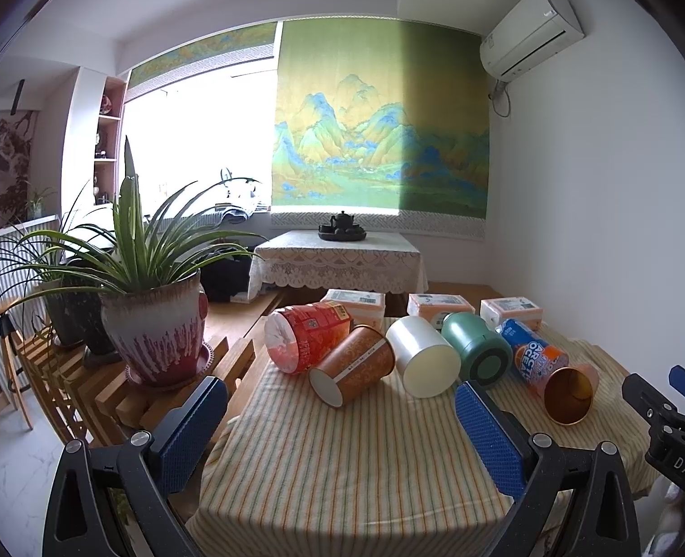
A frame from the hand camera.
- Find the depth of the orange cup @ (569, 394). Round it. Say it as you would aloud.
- twenty-eight centimetres
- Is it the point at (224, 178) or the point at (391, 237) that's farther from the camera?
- the point at (224, 178)
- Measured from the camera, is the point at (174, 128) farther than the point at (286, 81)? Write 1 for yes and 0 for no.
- 1
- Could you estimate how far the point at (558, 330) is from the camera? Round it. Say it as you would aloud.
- one hundred four centimetres
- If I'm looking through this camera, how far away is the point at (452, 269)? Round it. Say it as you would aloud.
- one hundred eighty-eight centimetres
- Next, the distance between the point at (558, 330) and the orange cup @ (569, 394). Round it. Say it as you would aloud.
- one hundred five centimetres
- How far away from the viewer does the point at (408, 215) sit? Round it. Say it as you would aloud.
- one hundred eighty centimetres
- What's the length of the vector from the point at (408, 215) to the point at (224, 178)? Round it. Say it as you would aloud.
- one hundred seventy-nine centimetres
